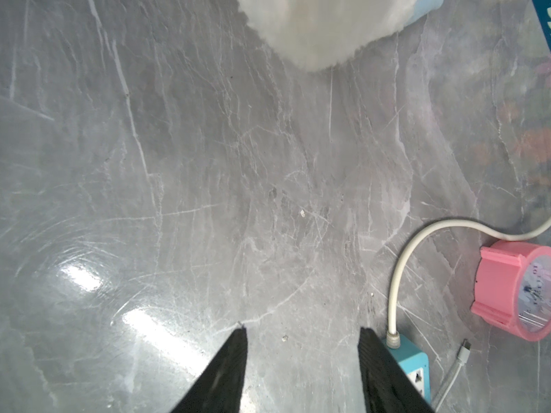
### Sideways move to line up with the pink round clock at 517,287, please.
right 22.7cm

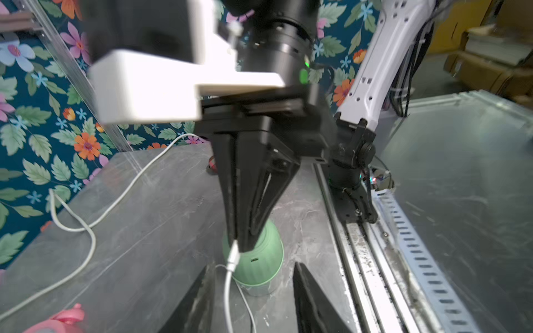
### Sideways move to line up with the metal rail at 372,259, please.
right 19.7cm

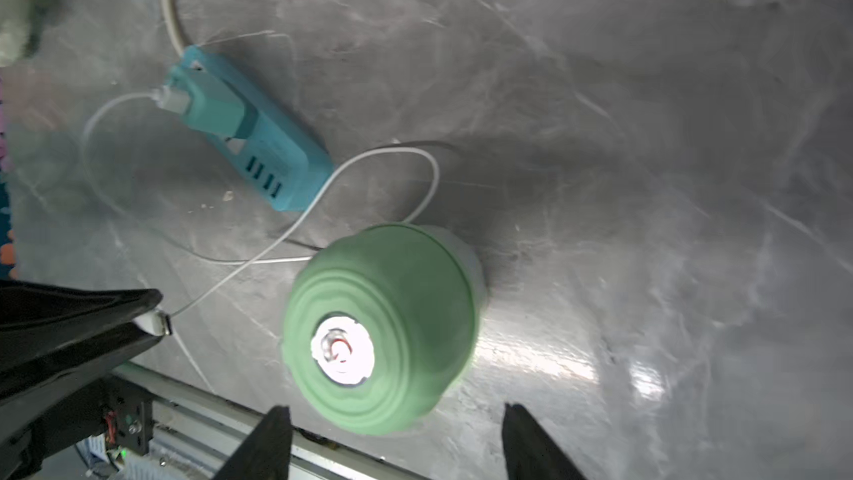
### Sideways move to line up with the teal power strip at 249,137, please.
left 11.1cm

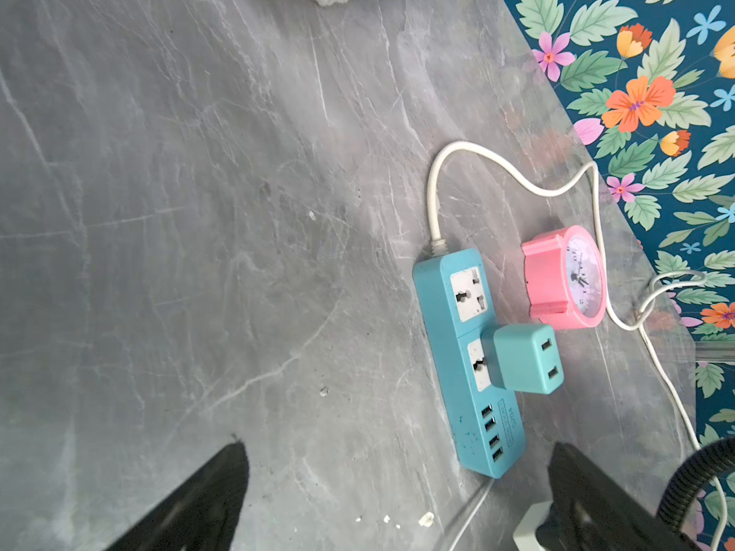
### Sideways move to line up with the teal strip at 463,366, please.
right 4.2cm

